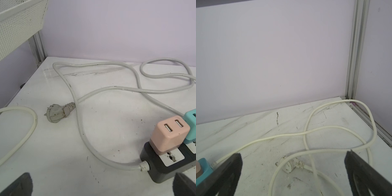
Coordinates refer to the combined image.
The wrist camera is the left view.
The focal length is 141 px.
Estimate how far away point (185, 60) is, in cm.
46.5
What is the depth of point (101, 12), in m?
0.41
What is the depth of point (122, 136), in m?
0.26
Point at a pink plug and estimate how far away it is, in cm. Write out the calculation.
Location: (168, 134)
Edge pixels: (150, 143), (188, 124)
Span in the image = sqrt((188 - 150)^2 + (143 - 124)^2) = 42 px
Real span: about 5.7 cm
Distance from the camera = focal length * real span / span in the image = 141 * 5.7 / 42 = 19.1 cm
